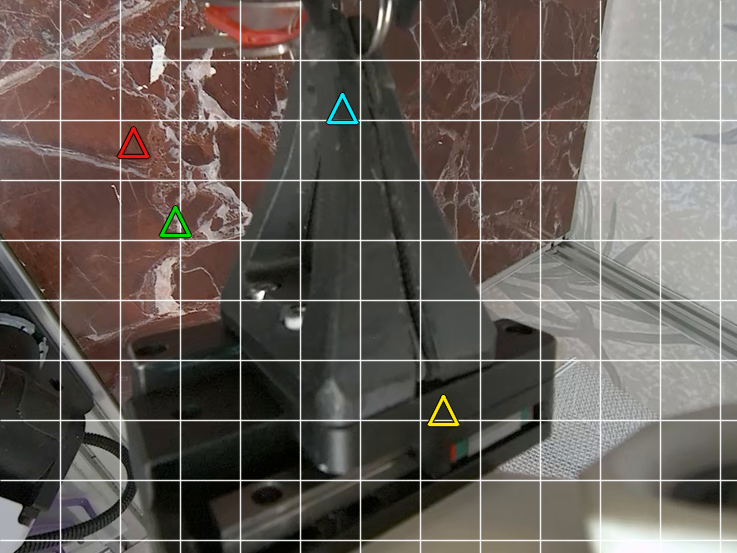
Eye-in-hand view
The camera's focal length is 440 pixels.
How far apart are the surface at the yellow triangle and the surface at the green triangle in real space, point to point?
around 36.7 cm
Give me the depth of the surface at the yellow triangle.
around 9.5 cm
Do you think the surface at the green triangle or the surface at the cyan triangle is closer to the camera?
the surface at the cyan triangle
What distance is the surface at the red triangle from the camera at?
around 35.0 cm
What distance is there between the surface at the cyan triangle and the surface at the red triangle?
around 32.7 cm
